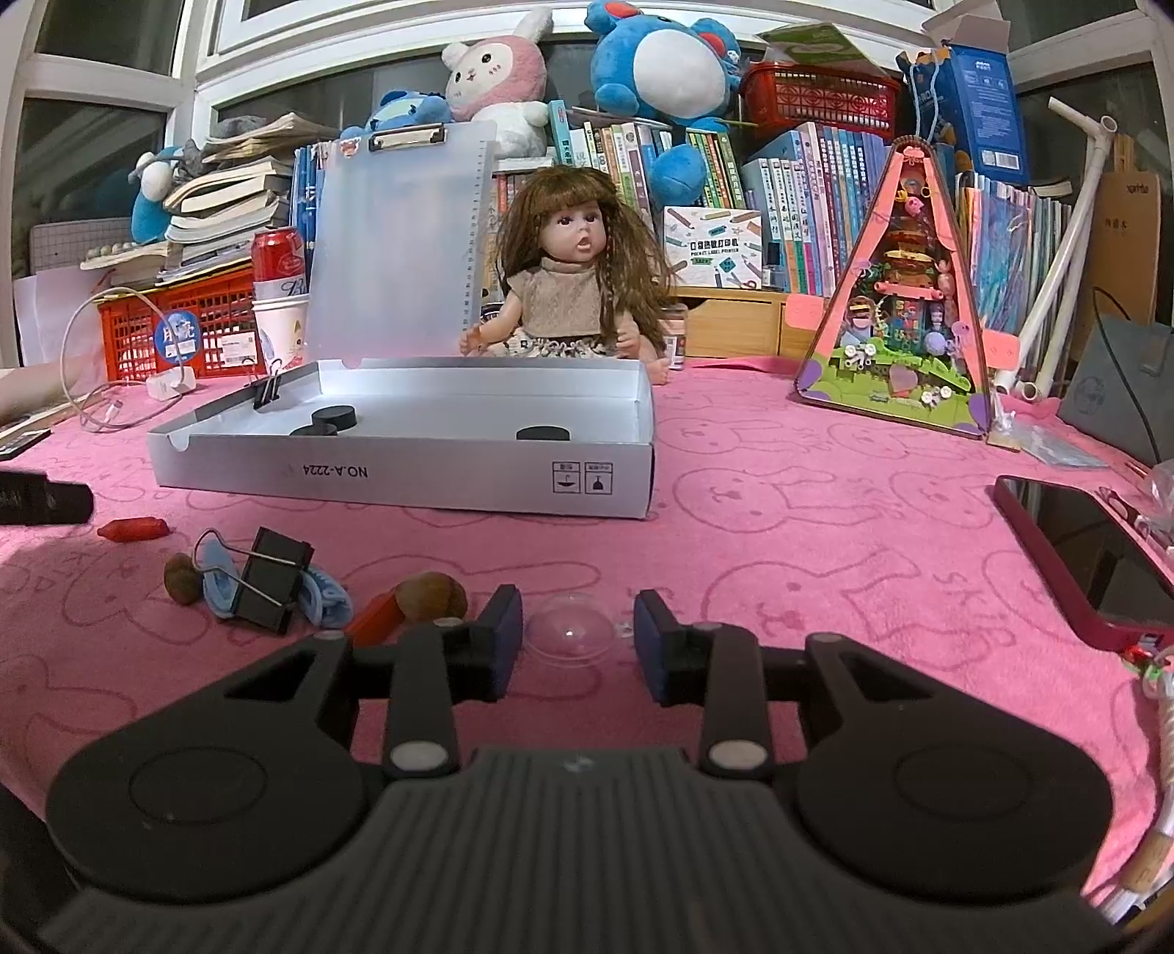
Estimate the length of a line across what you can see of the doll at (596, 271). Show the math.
Actual size ≈ 18.3 cm
Edge pixels: (499, 257), (669, 283)
Size in pixels = √((669 − 499)² + (283 − 257)²) = 172 px
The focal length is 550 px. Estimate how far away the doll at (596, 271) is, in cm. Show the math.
Depth = focal length × actual size / size in pixels = 550 × 18.3 / 172 = 58.5 cm
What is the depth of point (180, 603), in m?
0.166
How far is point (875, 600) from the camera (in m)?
0.183
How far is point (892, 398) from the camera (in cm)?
41.6
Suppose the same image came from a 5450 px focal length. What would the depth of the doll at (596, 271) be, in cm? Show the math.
Depth = focal length × actual size / size in pixels = 5450 × 18.3 / 172 = 579.9 cm
